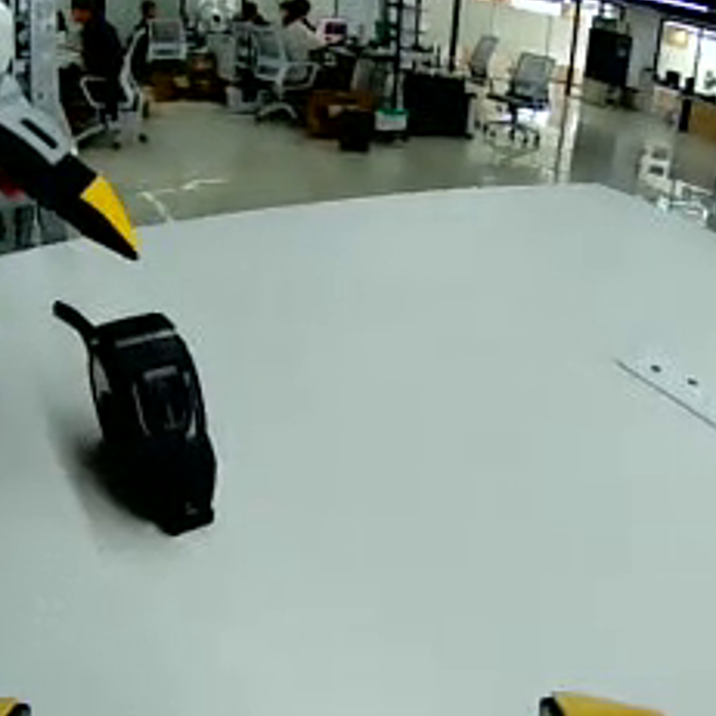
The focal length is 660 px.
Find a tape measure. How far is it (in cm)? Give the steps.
Pixel: (147, 416)
Edges: (118, 321), (195, 524)
Span in pixels = sqrt((195 - 118)^2 + (524 - 321)^2) = 217 px
Physical span: about 10.8 cm
Depth = focal length * physical span / span in pixels = 660 * 10.8 / 217 = 32.8 cm
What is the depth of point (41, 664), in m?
0.25
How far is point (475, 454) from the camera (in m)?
0.38
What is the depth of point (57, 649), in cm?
25.4
